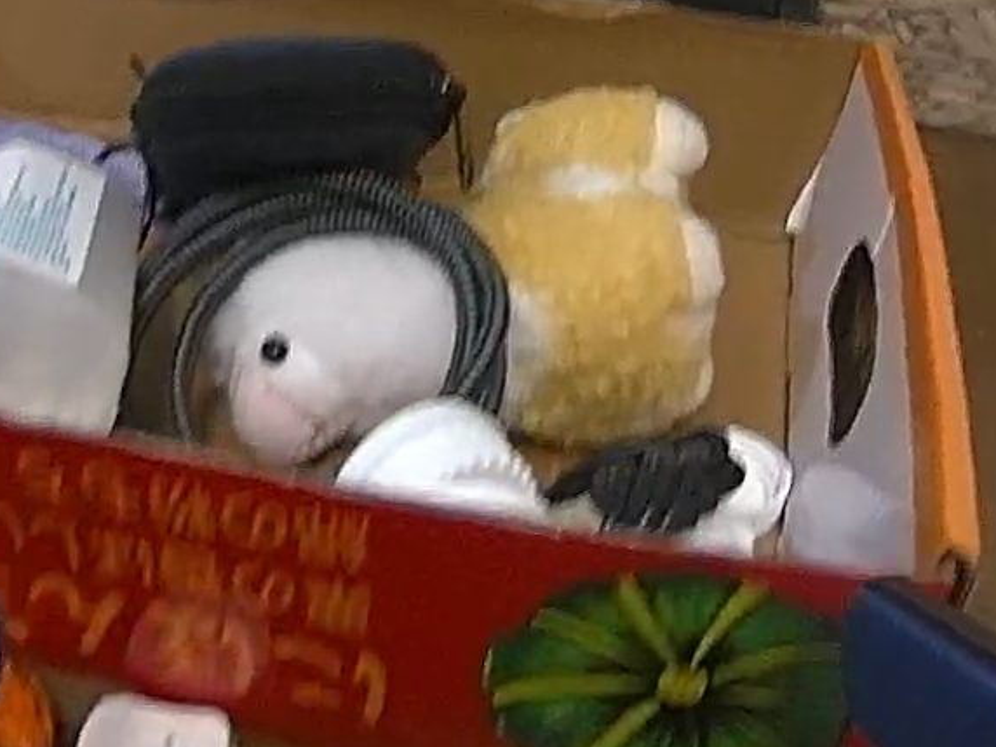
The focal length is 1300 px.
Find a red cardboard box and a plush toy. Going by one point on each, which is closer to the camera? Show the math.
Red cardboard box: pixel (408, 636), depth ~ 20.1 cm
Plush toy: pixel (582, 211), depth ~ 28.8 cm
Comparison: 20.1 < 28.8
Closer to the camera: red cardboard box
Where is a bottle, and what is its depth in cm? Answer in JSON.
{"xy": [21, 323], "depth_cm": 23.4}
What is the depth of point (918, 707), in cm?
11.4
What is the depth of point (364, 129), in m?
0.28
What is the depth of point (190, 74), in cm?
27.5
